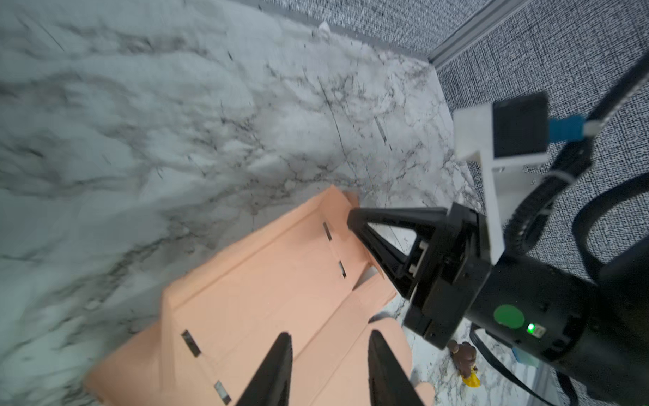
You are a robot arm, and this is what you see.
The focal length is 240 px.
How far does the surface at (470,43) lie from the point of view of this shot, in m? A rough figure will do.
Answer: The surface at (470,43) sits about 0.56 m away.
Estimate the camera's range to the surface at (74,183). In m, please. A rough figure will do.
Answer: About 0.15 m from the camera.
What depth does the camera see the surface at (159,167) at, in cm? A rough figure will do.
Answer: The depth is 18 cm.
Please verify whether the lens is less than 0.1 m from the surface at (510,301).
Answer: no
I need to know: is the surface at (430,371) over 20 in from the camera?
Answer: no
